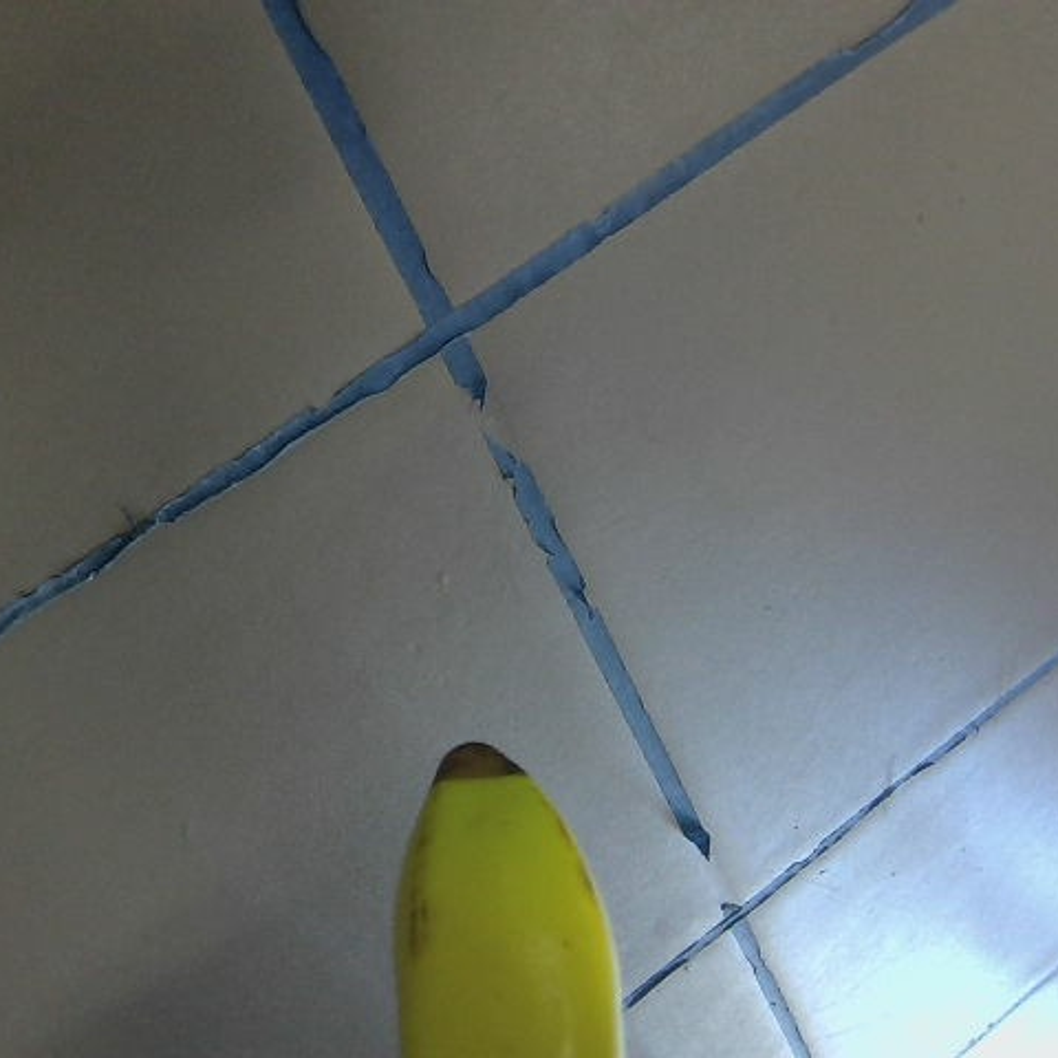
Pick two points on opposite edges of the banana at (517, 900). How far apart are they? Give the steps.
True size ≈ 3.0 cm
Edges: (397, 900), (598, 900)
Size in pixels = 598 - 397 = 201 px
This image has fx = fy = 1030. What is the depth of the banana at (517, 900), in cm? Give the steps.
Distance from the camera = focal length * true size / size in pixels = 1030 * 3.0 / 201 = 15.4 cm
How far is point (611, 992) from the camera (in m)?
0.150
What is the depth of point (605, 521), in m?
0.383
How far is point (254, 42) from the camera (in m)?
0.256
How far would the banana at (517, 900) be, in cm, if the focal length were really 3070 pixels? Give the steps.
Distance from the camera = focal length * true size / size in pixels = 3070 * 3.0 / 201 = 45.8 cm
